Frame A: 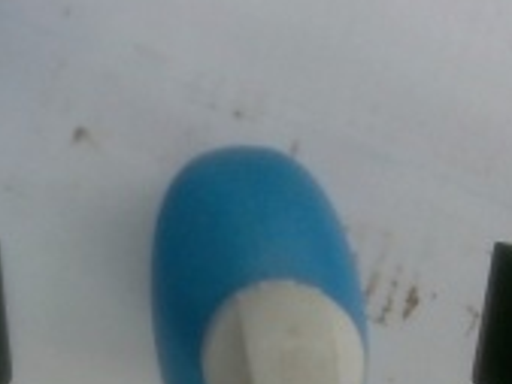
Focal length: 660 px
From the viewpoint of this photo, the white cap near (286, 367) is 125 mm away.
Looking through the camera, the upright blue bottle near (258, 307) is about 134 mm away.
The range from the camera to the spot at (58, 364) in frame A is 303 mm.
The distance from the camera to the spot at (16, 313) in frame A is 301 mm.
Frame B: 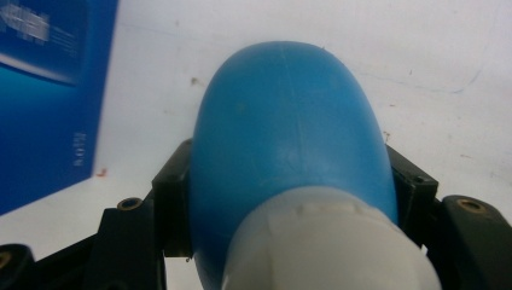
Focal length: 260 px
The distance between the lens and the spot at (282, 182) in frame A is 166 mm.
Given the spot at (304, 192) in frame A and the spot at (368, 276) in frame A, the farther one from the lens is the spot at (368, 276) in frame A.
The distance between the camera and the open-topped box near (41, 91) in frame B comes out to 178 mm.
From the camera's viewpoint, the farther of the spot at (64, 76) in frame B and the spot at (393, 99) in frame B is the spot at (393, 99) in frame B.
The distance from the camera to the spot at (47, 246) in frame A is 305 mm.
